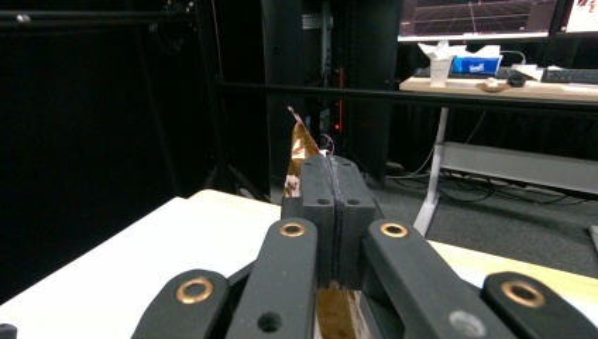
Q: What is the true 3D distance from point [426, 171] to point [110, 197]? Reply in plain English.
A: That's roughly 1.79 metres.
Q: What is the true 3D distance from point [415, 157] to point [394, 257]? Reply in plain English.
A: That's roughly 2.12 metres.
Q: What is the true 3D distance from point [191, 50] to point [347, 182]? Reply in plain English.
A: That's roughly 1.54 metres.
